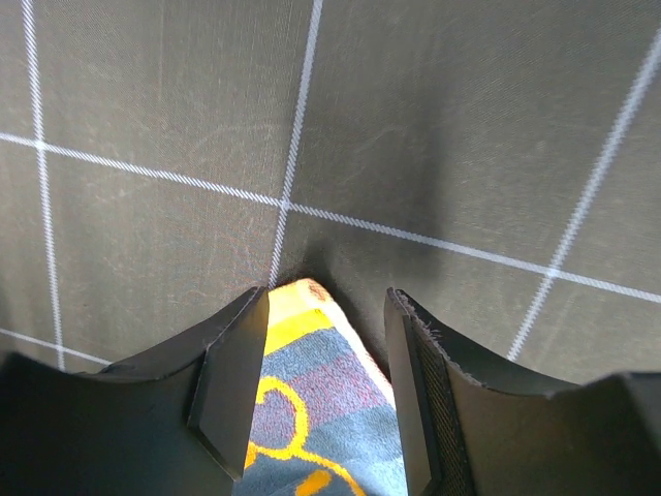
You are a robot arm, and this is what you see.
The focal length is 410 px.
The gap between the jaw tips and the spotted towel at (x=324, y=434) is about 9.0 centimetres.
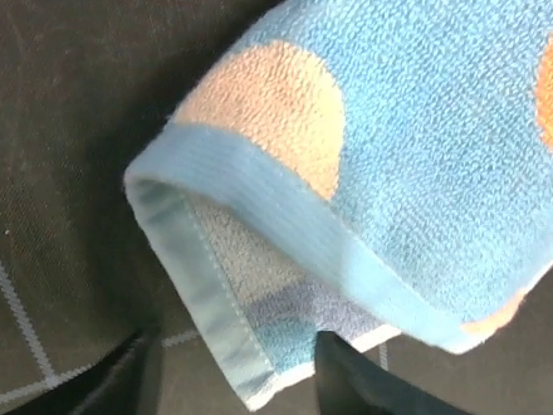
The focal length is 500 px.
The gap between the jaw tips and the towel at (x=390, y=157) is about 6.9 centimetres.
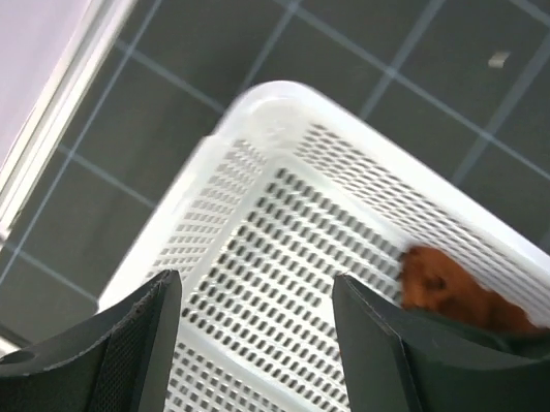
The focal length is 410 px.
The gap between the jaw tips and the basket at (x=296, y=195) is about 22.8 centimetres.
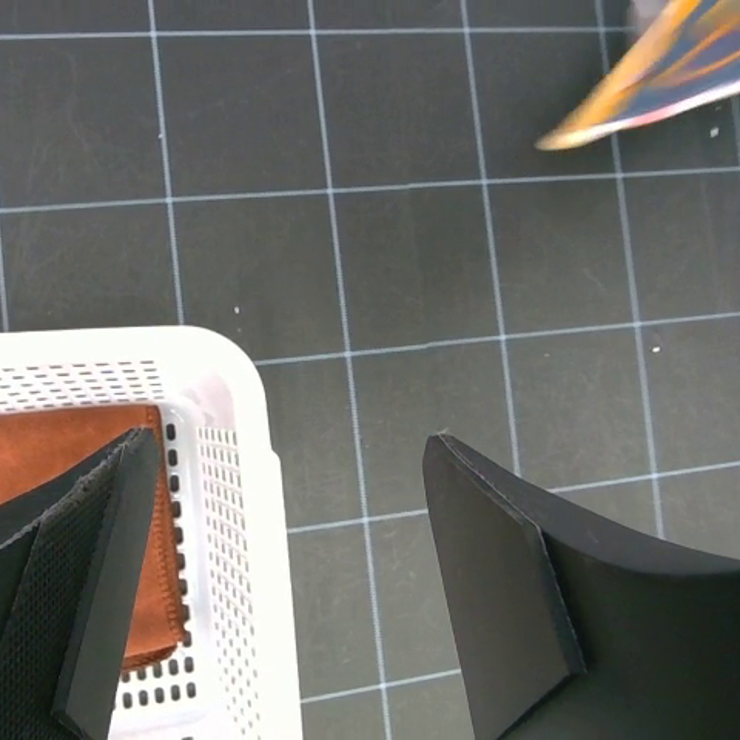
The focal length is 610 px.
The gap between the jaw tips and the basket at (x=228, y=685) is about 25.4 centimetres.
